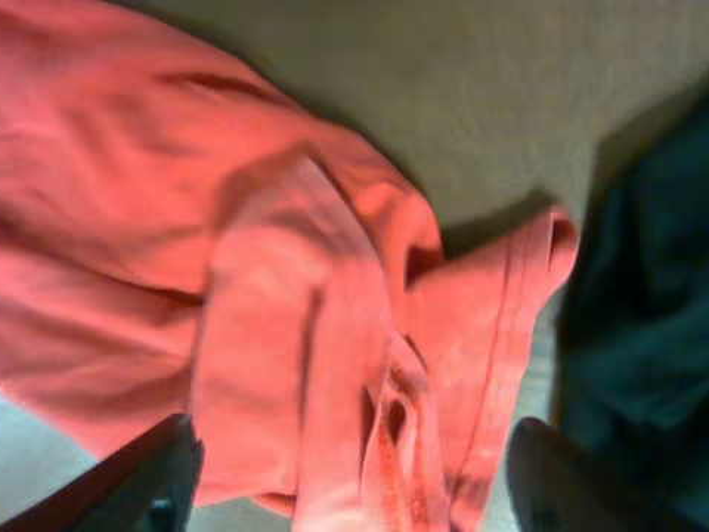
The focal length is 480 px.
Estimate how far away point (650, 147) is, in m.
0.175
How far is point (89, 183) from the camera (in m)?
0.247
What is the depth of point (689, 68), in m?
0.167
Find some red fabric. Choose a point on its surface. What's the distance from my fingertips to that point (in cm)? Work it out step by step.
Where the fingertips would meet: at (350, 441), depth ≈ 9.5 cm
Red fabric: at (164, 249), depth ≈ 23.6 cm
Forward = object depth - fingertip depth = 23.6 - 9.5 = 14.1 cm
Right of the fingertips ≈ -9.2 cm
Down from the fingertips ≈ -4.3 cm
Straight-line distance = √(forward² + right² + down²) = √(14.1² + (-9.2)² + (-4.3)²) = 17.4 cm
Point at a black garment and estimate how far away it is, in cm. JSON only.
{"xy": [696, 334], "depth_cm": 16.7}
